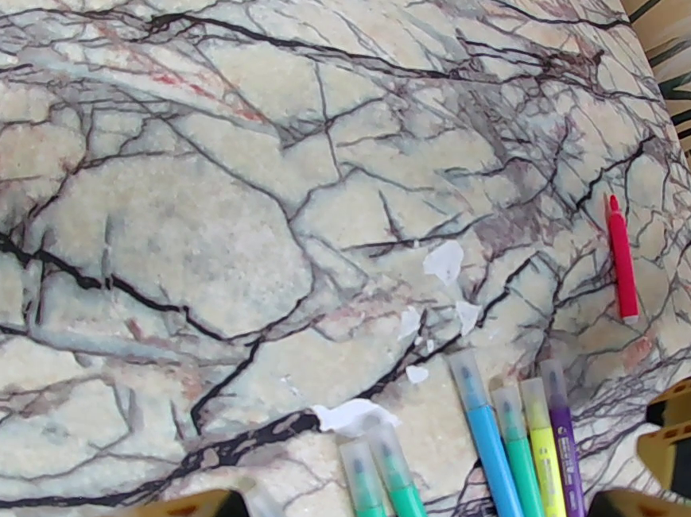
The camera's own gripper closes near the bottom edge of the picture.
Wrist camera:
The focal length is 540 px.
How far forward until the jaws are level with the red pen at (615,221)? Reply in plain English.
36.1 centimeters ahead.
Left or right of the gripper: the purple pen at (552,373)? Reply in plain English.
Right.
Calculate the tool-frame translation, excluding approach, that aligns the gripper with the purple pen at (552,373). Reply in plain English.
Go 11.1 centimeters right and 16.1 centimeters down.
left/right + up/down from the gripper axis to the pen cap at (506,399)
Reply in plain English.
It's 6.9 centimeters right and 14.8 centimeters down in the gripper's frame.
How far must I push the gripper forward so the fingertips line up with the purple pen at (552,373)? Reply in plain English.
Close to 22.5 centimeters.
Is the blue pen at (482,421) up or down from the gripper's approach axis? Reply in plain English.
It's down in the gripper's frame.
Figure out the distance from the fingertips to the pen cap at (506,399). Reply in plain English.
Something like 24.9 centimeters.
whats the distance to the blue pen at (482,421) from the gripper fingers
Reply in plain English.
I estimate 22.5 centimeters.
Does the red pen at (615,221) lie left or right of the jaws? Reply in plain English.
For the red pen at (615,221), it's right.
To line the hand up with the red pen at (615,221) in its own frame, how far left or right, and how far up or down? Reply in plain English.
Shift 20.2 centimeters right and 10.1 centimeters down.
